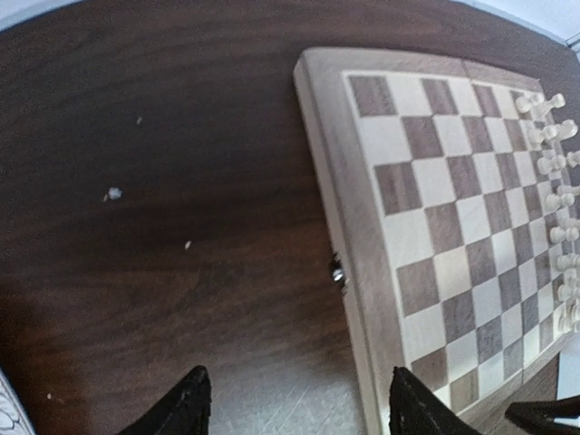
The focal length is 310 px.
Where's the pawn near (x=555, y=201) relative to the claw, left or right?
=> Right
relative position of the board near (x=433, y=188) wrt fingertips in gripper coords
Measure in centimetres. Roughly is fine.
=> Right: 9 centimetres, then up: 3 centimetres, then forward: 11 centimetres
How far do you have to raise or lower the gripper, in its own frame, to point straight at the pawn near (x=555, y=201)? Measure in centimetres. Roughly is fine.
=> Up: 2 centimetres
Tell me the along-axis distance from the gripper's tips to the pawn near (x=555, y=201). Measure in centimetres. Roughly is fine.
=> Around 14 centimetres
